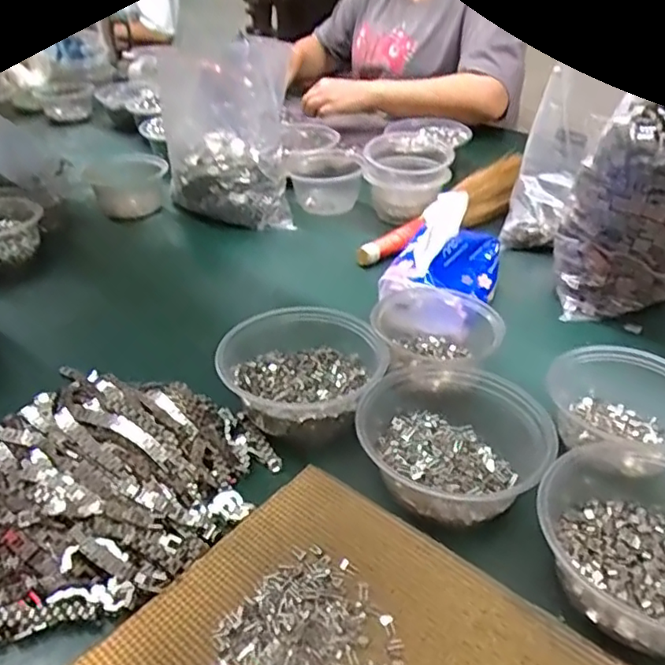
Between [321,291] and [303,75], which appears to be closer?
[321,291]

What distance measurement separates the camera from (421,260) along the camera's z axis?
0.597 m

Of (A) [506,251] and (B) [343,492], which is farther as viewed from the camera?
(A) [506,251]

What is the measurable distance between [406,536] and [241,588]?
11.3 cm

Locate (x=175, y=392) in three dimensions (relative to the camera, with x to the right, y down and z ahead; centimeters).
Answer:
(-12.3, 4.7, 48.4)

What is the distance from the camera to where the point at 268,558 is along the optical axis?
0.402 meters

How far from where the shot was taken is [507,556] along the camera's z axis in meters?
0.420

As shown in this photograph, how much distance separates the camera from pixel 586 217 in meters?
0.621

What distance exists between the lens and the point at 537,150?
2.533ft

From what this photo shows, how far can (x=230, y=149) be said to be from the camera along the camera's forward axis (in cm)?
78.8

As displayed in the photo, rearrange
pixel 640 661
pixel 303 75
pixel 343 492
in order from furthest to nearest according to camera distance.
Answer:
1. pixel 303 75
2. pixel 343 492
3. pixel 640 661

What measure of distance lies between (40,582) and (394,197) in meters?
0.619

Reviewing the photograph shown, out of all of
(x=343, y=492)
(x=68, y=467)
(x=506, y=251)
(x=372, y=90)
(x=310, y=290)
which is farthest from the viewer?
(x=372, y=90)

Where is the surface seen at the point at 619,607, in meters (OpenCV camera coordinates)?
(0.163, 0.156, 0.352)

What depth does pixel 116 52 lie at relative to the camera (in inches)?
51.20

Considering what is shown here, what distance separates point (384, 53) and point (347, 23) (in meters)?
0.194

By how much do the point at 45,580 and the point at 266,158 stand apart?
56.0cm

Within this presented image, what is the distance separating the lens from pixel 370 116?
1117mm

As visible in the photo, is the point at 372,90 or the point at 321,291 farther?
the point at 372,90

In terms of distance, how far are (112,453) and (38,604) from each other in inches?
3.92

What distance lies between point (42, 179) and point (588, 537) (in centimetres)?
69.6

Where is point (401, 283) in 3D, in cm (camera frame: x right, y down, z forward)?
(6.9, -4.9, 61.6)

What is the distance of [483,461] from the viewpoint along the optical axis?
1.518 feet
